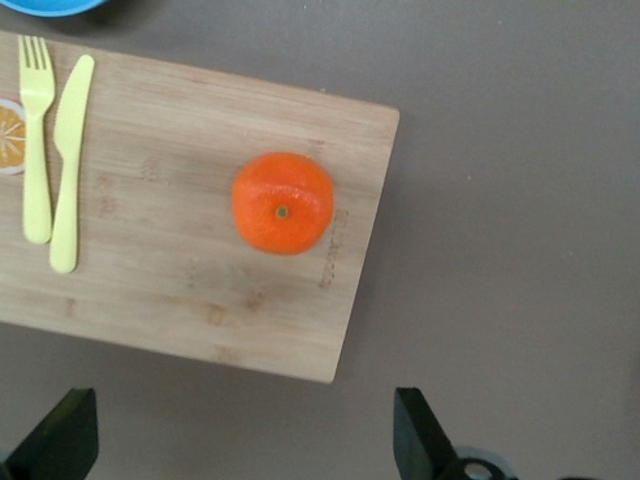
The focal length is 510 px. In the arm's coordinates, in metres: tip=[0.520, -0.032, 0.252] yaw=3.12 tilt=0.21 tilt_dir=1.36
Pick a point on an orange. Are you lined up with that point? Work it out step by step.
Orange: pixel (281, 193)
Where the gripper would land: (273, 222)
Offset right in the image ≈ 0.006 m
Offset up in the image ≈ 0.020 m
Image right, in the arm's axes = (cos(yaw), sin(yaw)) = (cos(3.12), sin(3.12)) = (-1.000, 0.022)
Image up, in the arm's axes = (-sin(yaw), cos(yaw)) = (-0.022, -1.000)
Move = offset right · image right + offset up · image up = 0.006 · (-1.000, 0.022) + 0.020 · (-0.022, -1.000) = (-0.006, -0.020) m
Target = tip + move = (0.520, -0.032) + (-0.006, -0.020) = (0.514, -0.052) m
Length of the move = √((-0.006)² + (-0.020)²) = 0.021 m
Lined up (within 0.02 m)? 0.021 ≥ 0.02, so no
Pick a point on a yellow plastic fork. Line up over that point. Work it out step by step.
Yellow plastic fork: pixel (35, 65)
Where the gripper would land: (273, 222)
Offset right in the image ≈ -0.175 m
Offset up in the image ≈ 0.104 m
Image right, in the arm's axes = (cos(yaw), sin(yaw)) = (cos(3.12), sin(3.12)) = (-1.000, 0.022)
Image up, in the arm's axes = (-sin(yaw), cos(yaw)) = (-0.022, -1.000)
Move = offset right · image right + offset up · image up = -0.175 · (-1.000, 0.022) + 0.104 · (-0.022, -1.000) = (0.173, -0.108) m
Target = tip + move = (0.520, -0.032) + (0.173, -0.108) = (0.693, -0.140) m
Length of the move = √(0.173² + (-0.108)²) = 0.204 m
Lined up to begin with (within 0.02 m)? 0.204 ≥ 0.02, so no
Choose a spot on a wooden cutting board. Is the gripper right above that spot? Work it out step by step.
Wooden cutting board: pixel (165, 280)
Where the gripper would land: (273, 222)
Offset right in the image ≈ -0.093 m
Offset up in the image ≈ -0.068 m
Image right, in the arm's axes = (cos(yaw), sin(yaw)) = (cos(3.12), sin(3.12)) = (-1.000, 0.022)
Image up, in the arm's axes = (-sin(yaw), cos(yaw)) = (-0.022, -1.000)
Move = offset right · image right + offset up · image up = -0.093 · (-1.000, 0.022) + (-0.068) · (-0.022, -1.000) = (0.094, 0.066) m
Target = tip + move = (0.520, -0.032) + (0.094, 0.066) = (0.614, 0.034) m
Length of the move = √(0.094² + 0.066²) = 0.115 m
Lined up (within 0.02 m)? 0.115 ≥ 0.02, so no
